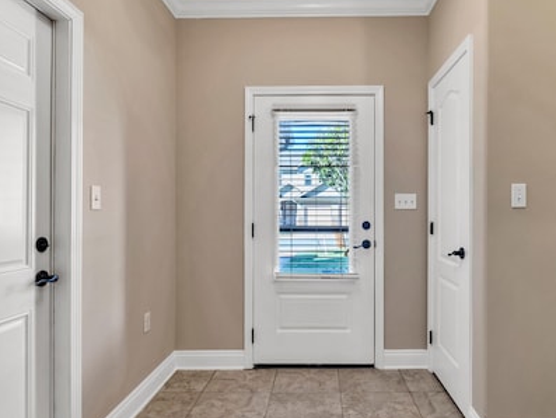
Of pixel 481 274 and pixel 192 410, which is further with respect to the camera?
pixel 192 410

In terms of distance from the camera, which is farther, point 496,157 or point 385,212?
point 385,212

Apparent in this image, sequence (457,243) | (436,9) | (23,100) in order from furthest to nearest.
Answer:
(436,9) > (457,243) > (23,100)

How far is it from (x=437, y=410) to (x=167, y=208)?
7.10 ft

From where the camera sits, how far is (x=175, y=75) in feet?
10.5

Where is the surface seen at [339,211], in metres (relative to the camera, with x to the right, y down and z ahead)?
(0.46, 0.02, 3.01)

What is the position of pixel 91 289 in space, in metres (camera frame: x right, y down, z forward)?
(-0.86, 0.38, 2.11)

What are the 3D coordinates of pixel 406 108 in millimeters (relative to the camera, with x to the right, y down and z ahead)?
(949, -731, 2984)

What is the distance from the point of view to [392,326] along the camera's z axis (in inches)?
118

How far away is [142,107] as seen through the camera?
2.66 m

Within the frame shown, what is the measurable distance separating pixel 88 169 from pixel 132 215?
1.68 feet

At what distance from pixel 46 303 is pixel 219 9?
2280 millimetres

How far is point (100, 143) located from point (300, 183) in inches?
53.3

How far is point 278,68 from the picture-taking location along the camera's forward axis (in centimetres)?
311

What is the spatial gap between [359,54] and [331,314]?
191 cm

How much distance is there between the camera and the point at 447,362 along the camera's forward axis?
253 cm

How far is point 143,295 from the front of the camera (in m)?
2.68

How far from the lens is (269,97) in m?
3.12

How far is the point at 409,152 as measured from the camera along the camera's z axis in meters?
2.98

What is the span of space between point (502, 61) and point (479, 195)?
656mm

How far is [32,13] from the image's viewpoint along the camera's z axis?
1837 mm

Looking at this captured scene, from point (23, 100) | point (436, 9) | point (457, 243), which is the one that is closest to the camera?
point (23, 100)

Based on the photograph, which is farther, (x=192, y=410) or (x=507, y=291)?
(x=192, y=410)
